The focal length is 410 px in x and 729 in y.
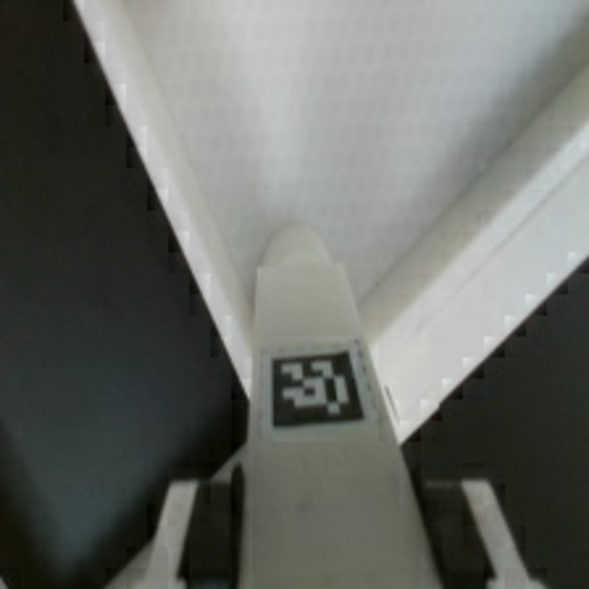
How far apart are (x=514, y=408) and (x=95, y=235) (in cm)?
19.4

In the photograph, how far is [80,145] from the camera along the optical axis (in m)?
0.165

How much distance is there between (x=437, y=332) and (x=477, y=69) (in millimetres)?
61

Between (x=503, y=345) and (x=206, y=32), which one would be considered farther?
(x=503, y=345)

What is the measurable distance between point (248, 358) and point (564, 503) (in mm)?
171

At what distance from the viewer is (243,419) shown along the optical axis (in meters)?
0.192

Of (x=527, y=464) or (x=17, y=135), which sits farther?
(x=527, y=464)

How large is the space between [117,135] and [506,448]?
7.62 inches

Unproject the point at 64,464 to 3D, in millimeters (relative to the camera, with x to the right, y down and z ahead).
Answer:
(-108, 45, 192)

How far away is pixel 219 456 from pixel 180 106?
3.58 inches

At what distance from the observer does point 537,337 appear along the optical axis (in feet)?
0.633

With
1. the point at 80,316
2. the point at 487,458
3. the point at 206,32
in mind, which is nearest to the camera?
the point at 206,32

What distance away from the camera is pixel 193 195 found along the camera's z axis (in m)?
0.154

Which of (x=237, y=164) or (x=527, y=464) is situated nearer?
(x=237, y=164)

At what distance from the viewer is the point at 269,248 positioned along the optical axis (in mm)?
170

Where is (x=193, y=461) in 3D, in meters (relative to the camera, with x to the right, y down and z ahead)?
(-0.049, 0.045, 0.195)

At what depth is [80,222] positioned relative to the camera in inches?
6.72

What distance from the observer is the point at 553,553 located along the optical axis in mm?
218

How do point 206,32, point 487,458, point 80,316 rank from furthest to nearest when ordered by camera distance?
point 487,458
point 80,316
point 206,32

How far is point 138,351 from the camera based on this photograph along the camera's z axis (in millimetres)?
183

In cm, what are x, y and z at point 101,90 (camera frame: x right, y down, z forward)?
(-7.6, -4.3, 16.1)

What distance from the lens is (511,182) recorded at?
0.510ft

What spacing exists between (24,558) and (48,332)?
70 mm
